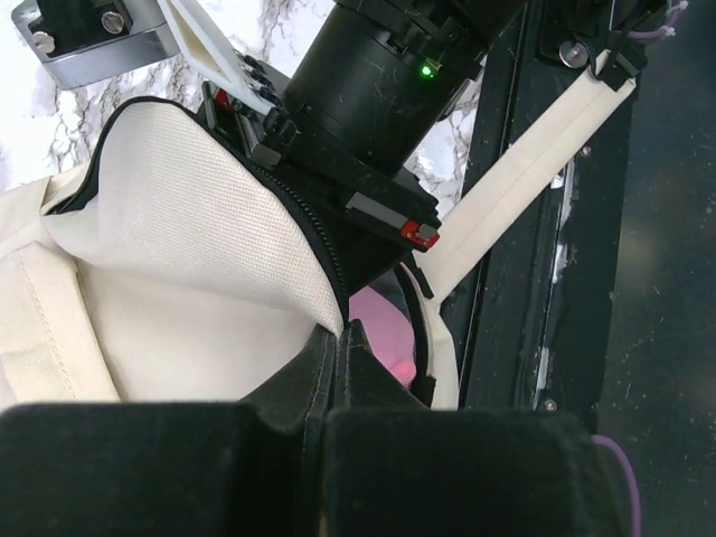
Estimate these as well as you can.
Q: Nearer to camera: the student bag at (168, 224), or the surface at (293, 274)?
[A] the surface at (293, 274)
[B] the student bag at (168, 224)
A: A
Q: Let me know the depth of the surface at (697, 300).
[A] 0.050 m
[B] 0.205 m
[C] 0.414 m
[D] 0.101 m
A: C
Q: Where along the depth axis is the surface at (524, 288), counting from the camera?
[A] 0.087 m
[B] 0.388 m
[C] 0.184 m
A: B
